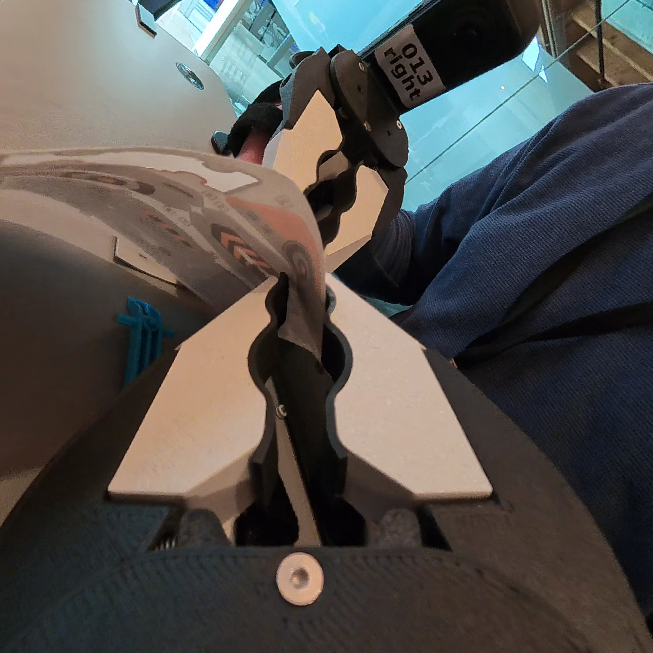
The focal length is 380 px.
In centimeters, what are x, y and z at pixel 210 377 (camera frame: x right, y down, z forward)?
(-2.7, 1.1, 8.5)

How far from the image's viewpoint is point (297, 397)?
0.238 m

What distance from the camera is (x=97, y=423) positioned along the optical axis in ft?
0.239

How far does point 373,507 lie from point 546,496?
1.12 inches

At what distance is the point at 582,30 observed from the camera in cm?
335.1

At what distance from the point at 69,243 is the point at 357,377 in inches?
6.81

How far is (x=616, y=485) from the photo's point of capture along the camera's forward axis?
0.230 metres

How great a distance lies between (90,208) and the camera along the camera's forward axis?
13.6 cm

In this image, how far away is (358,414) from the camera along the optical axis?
78mm

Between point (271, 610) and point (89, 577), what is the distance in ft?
0.087

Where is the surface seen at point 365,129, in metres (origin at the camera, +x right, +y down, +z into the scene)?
(0.020, -0.109, 0.207)

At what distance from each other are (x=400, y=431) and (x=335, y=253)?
11.2 centimetres

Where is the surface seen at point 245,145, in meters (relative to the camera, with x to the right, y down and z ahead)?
(-0.044, -0.096, 0.195)

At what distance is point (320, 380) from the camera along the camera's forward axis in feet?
0.824

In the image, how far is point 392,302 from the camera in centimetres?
49.0

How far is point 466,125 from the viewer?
282.3cm
